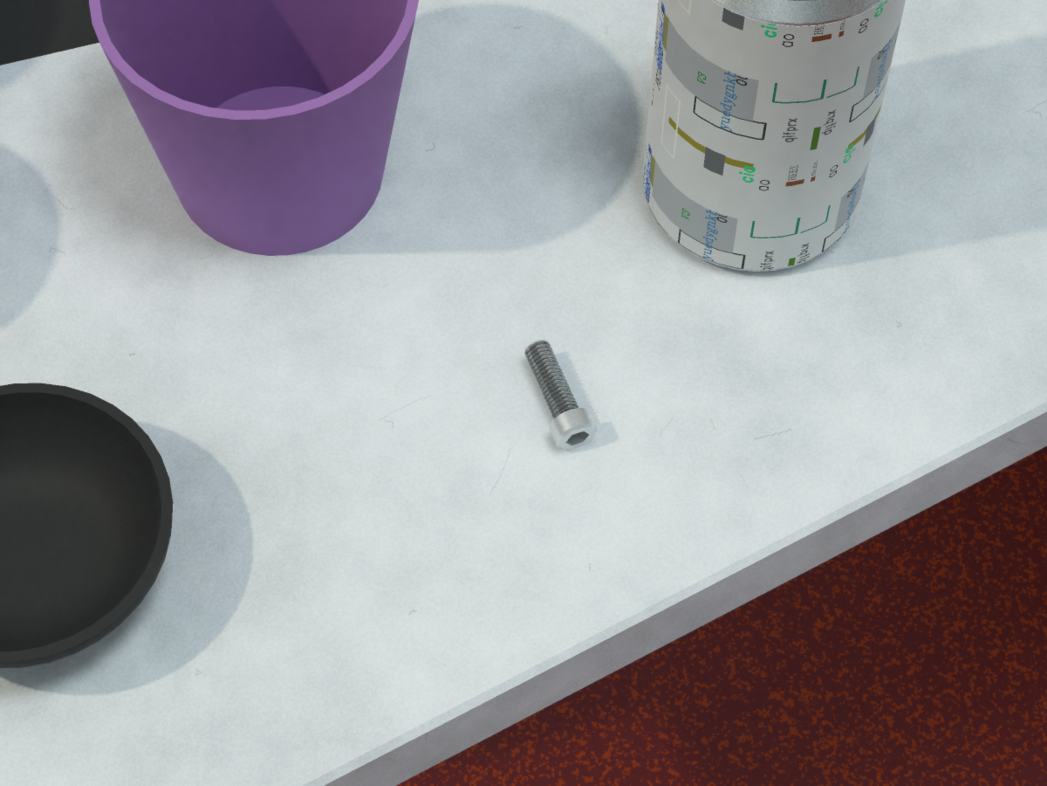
[INFO] the surface at (125, 548) distance from viewpoint: 0.649 metres
[INFO] range the cup near (264, 64) to the bolt near (559, 398): 0.146 metres
[INFO] the surface at (348, 32) distance from lens: 0.705 metres
[INFO] measured distance the surface at (232, 90) to the surface at (898, 15): 0.215 metres
[INFO] the cup near (264, 64) observed depth: 0.725 metres
